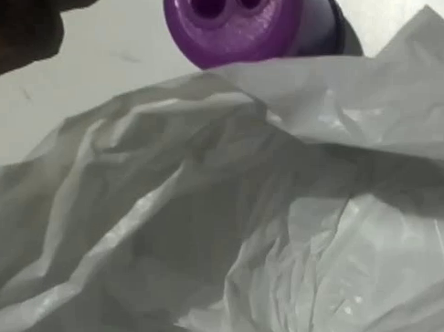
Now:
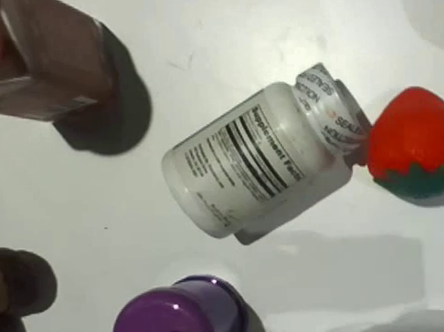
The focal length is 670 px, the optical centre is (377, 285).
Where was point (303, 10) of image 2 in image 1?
out of view
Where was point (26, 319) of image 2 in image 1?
[65, 15]
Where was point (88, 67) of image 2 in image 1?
out of view
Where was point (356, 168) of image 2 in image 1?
out of view
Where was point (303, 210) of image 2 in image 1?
out of view
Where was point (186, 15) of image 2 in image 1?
out of view
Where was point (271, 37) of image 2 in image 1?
out of view
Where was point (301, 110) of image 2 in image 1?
out of view
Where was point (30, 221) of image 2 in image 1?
out of view
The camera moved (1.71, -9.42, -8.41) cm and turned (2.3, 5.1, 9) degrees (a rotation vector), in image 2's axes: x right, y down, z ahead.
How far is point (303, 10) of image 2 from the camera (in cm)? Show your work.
Same point in image 1: out of view, so can't triangulate
Estimated depth ≈ 31.4 cm
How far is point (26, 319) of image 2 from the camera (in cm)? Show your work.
Same point in image 1: (65, 15)
Lens distortion: small
With the camera's turn undone = (65, 15) rotated by (-2.3, -5.1, -9) degrees = (-44, 92)
Parallax in y = 92 − 319 = -227 px
Pixels from centre = 92 − 285 = -193 px
Depth = (focal length × move down − pixels from centre × move ahead) / parallax = (670 × (-9.42) − (-193) × (-8.41)) / (-227) = (-6311.4 − 1623.13) / (-227) = -7934.53 / (-227) = 35.0 cm
